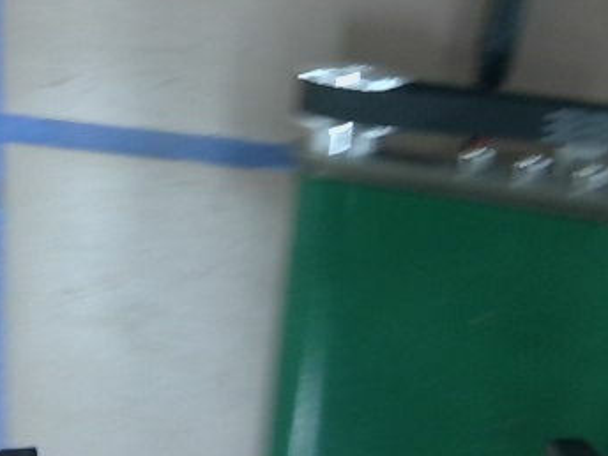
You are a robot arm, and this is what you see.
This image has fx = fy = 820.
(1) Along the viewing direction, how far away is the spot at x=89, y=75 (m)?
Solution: 0.282 metres
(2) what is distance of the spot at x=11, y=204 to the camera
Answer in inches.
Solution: 11.7 inches
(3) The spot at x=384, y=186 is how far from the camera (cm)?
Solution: 22.1 centimetres
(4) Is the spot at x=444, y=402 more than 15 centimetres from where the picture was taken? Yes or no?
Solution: yes
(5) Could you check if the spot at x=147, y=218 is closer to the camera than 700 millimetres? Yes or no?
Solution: yes
